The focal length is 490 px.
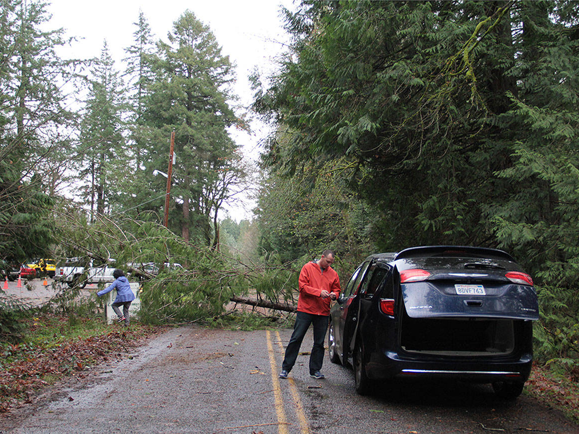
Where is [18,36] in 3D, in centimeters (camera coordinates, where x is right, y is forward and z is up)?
(-448, 812, 299)

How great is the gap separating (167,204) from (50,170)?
756 inches

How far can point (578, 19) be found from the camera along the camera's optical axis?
10034 mm

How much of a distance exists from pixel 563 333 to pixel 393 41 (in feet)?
21.1

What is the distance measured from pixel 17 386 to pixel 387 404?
4.90 meters

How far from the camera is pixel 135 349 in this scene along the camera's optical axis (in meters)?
10.5

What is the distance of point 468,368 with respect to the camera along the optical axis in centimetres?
534

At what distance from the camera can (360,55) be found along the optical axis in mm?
10171

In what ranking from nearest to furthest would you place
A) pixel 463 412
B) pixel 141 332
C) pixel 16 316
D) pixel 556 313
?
pixel 463 412 → pixel 556 313 → pixel 16 316 → pixel 141 332

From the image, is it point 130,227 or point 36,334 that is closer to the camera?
point 36,334

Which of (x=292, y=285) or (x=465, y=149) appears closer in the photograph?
(x=465, y=149)

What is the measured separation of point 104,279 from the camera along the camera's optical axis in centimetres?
1694

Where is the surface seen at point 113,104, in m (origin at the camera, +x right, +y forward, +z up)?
(-16.90, 47.18, 10.82)

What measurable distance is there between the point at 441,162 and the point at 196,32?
41.1 metres

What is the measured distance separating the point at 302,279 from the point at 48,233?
6.97 metres

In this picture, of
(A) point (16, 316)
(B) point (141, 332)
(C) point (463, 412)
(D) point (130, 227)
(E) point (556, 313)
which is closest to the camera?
(C) point (463, 412)

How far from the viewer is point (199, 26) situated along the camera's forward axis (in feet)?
153

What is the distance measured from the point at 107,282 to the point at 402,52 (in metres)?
12.2

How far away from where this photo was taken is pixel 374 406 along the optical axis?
19.0ft

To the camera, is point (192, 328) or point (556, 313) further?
point (192, 328)

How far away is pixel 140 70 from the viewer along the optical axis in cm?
5222

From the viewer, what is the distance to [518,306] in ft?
17.5

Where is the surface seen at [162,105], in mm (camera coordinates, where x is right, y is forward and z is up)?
(-11302, 43767, 9893)
